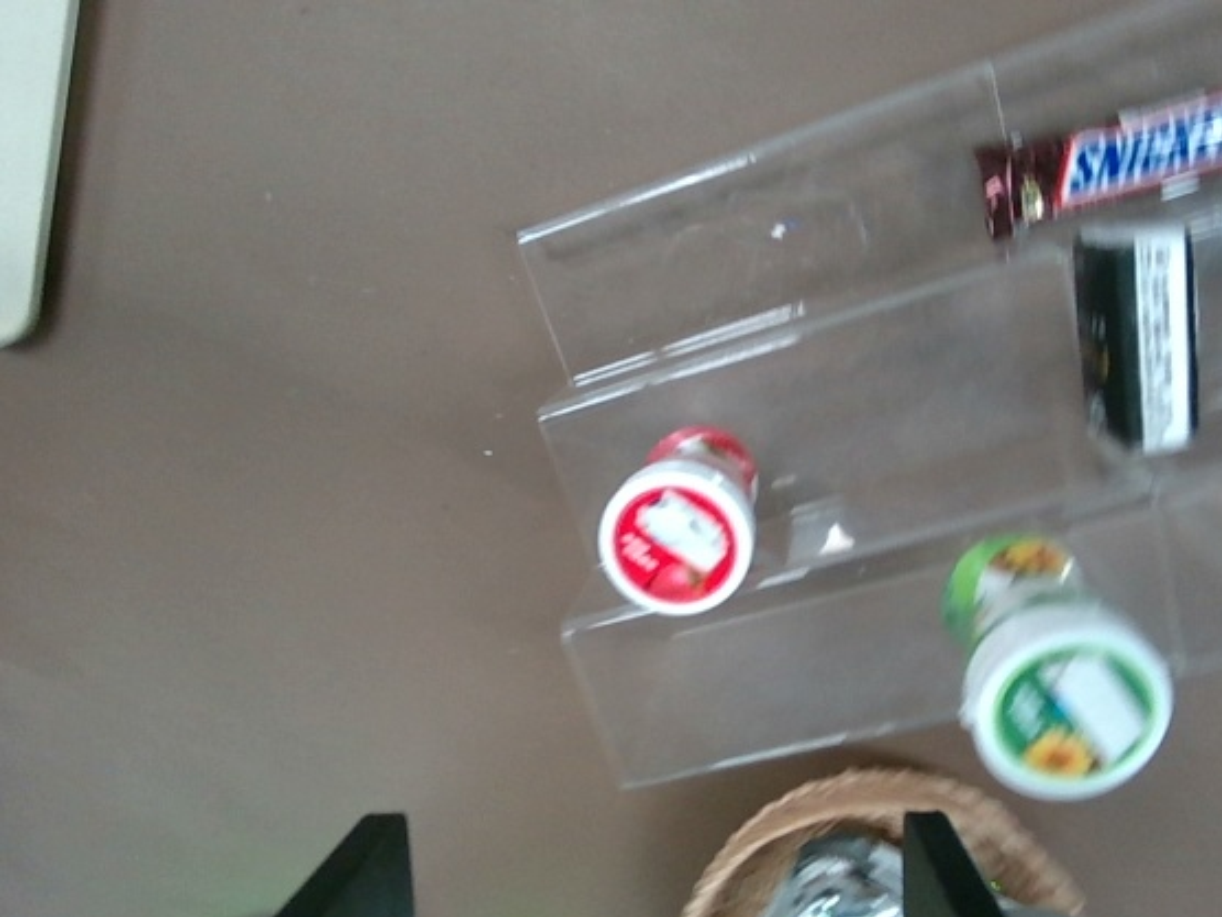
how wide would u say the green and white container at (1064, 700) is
0.055 m
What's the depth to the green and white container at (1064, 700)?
0.238 m
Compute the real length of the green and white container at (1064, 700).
0.088 m
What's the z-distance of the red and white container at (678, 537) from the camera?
0.299 m
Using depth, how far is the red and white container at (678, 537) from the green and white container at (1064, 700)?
0.135 m
